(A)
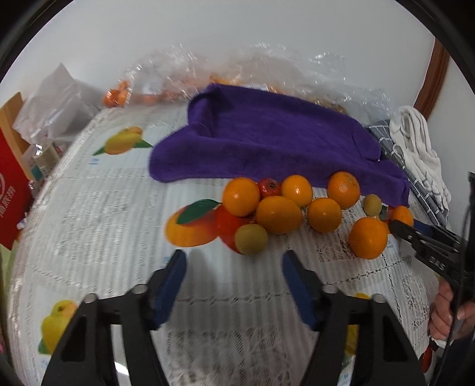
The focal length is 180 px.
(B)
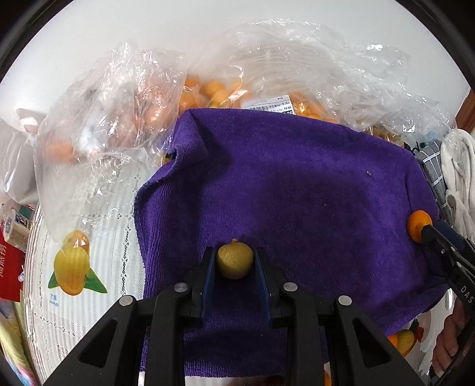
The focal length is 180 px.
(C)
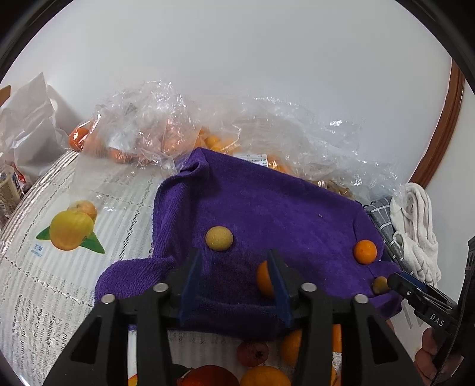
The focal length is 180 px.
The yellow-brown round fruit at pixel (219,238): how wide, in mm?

26 millimetres.

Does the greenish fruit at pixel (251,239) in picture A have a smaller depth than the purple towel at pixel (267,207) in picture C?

Yep.

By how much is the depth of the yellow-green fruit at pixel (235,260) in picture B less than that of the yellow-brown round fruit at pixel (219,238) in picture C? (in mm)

51 millimetres.

